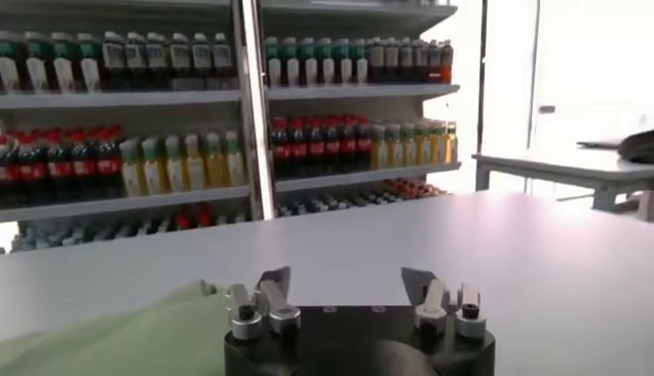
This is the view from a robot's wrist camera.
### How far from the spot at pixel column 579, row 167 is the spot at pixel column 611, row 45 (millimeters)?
2273 millimeters

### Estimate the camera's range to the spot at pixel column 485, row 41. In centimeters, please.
141.3 centimeters

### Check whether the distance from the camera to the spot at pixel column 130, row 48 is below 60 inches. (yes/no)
yes

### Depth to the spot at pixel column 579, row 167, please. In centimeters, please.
101.4 centimeters

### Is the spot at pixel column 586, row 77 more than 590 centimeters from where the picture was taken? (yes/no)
no

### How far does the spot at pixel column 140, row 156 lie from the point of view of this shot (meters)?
1.210 meters

